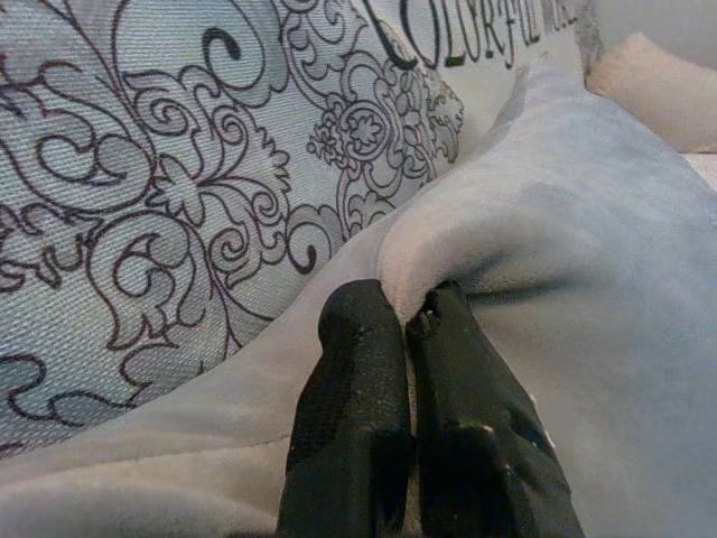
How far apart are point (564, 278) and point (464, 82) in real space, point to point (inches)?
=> about 10.1 in
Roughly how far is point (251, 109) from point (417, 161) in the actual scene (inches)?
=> about 4.7 in
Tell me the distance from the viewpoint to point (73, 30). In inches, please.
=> about 4.7 in
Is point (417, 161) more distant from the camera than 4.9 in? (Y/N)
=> Y
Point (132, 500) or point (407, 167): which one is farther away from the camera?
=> point (407, 167)
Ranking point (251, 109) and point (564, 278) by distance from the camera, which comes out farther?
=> point (251, 109)
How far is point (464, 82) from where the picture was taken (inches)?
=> about 12.8 in
